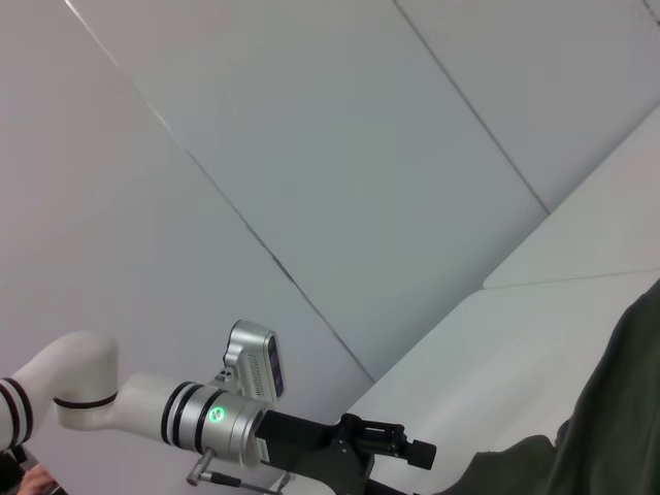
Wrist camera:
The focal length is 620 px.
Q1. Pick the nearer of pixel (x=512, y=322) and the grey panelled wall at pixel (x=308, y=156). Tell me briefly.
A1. Pretty sure it's pixel (x=512, y=322).

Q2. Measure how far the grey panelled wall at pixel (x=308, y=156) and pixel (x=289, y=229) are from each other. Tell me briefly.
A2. It's about 0.120 m.

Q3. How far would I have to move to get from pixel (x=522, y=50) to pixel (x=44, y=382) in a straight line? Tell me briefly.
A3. Approximately 0.912 m.

